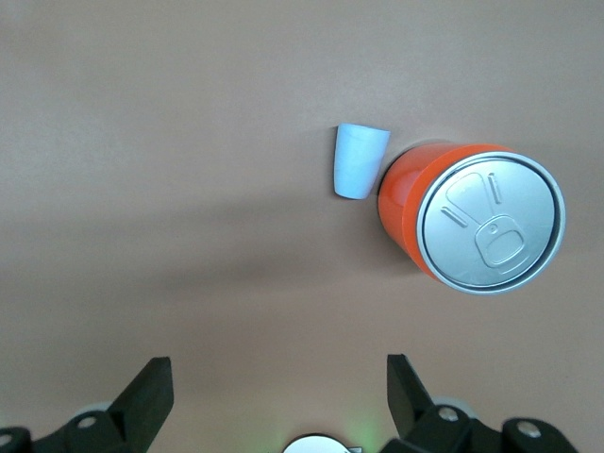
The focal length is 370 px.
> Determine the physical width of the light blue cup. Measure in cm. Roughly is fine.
About 7cm
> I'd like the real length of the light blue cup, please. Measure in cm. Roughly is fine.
About 11cm
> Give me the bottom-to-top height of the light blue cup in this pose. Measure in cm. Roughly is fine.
About 6cm
